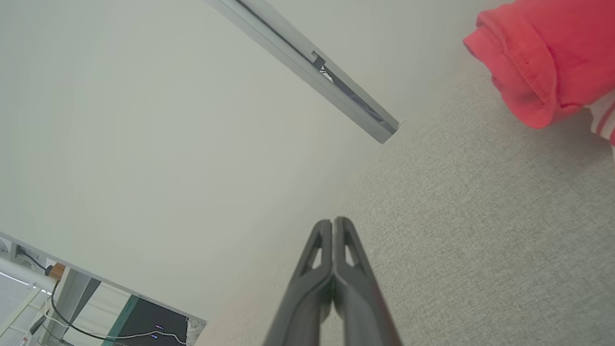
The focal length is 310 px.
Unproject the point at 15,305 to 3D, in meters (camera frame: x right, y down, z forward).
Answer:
(-1.957, 0.885, 2.037)

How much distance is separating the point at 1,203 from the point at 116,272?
38.9cm

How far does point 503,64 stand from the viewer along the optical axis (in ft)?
0.641

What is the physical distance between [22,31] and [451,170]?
92.3cm

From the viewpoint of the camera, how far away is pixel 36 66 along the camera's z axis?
74.6cm

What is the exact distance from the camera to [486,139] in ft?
0.855

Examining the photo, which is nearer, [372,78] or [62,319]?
[372,78]

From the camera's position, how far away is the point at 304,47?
0.693m

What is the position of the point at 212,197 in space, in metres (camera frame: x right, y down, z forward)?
(-0.271, 0.071, 0.895)

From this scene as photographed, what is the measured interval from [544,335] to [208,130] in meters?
0.777

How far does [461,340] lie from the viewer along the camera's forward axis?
17.4cm

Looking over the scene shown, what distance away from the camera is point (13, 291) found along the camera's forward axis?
6.635ft

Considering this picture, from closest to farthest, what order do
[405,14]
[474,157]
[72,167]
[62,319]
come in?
[474,157], [405,14], [72,167], [62,319]

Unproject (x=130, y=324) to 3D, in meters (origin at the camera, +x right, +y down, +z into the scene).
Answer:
(-0.888, 0.755, 1.518)

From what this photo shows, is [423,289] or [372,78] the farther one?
[372,78]

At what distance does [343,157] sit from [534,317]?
663mm

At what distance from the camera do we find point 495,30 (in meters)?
0.204

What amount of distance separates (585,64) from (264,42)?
2.066 feet

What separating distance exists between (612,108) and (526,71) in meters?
0.052

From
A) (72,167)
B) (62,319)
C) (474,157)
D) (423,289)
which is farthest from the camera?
(62,319)

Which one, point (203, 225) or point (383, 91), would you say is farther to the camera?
point (203, 225)

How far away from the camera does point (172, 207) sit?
0.924 metres

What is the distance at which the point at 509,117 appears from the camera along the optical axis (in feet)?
0.835
